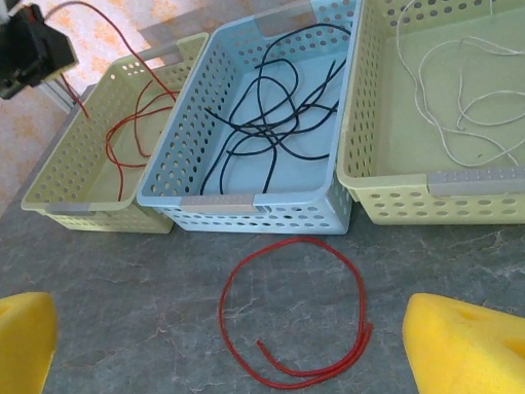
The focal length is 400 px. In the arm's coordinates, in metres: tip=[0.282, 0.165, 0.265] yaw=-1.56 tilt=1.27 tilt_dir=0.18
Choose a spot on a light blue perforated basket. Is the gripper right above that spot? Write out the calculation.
Light blue perforated basket: at (266, 211)
Where the gripper would land: below the picture
Error right in the picture ~ -0.064 m
Error up in the picture ~ 0.175 m
Picture right, in the arm's axes = (cos(yaw), sin(yaw)) = (cos(-1.56), sin(-1.56)) = (0.011, -1.000)
Picture up, in the arm's axes = (-sin(yaw), cos(yaw)) = (1.000, 0.011)
Move = error right * picture right + error up * picture up = -0.064 * (0.011, -1.000) + 0.175 * (1.000, 0.011) = (0.174, 0.066) m
New position = tip + move = (0.282, 0.165) + (0.174, 0.066) = (0.456, 0.231) m
Distance to move = sqrt(0.174**2 + 0.066**2) = 0.186 m
Lined up (within 0.02 m)? 0.186 >= 0.02, so no
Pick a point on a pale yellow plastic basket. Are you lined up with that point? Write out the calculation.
Pale yellow plastic basket: at (472, 201)
Where the gripper would land: below the picture
Error right in the picture ~ 0.089 m
Error up in the picture ~ 0.142 m
Picture right, in the arm's axes = (cos(yaw), sin(yaw)) = (cos(-1.56), sin(-1.56)) = (0.011, -1.000)
Picture up, in the arm's axes = (-sin(yaw), cos(yaw)) = (1.000, 0.011)
Move = error right * picture right + error up * picture up = 0.089 * (0.011, -1.000) + 0.142 * (1.000, 0.011) = (0.143, -0.087) m
New position = tip + move = (0.282, 0.165) + (0.143, -0.087) = (0.425, 0.078) m
Distance to move = sqrt(0.143**2 + (-0.087)**2) = 0.167 m
Lined up (within 0.02 m)? 0.167 >= 0.02, so no
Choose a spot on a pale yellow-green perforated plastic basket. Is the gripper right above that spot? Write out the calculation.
Pale yellow-green perforated plastic basket: at (117, 218)
Where the gripper would land: below the picture
Error right in the picture ~ -0.257 m
Error up in the picture ~ 0.243 m
Picture right, in the arm's axes = (cos(yaw), sin(yaw)) = (cos(-1.56), sin(-1.56)) = (0.011, -1.000)
Picture up, in the arm's axes = (-sin(yaw), cos(yaw)) = (1.000, 0.011)
Move = error right * picture right + error up * picture up = -0.257 * (0.011, -1.000) + 0.243 * (1.000, 0.011) = (0.240, 0.260) m
New position = tip + move = (0.282, 0.165) + (0.240, 0.260) = (0.522, 0.425) m
Distance to move = sqrt(0.240**2 + 0.260**2) = 0.354 m
Lined up (within 0.02 m)? 0.354 >= 0.02, so no
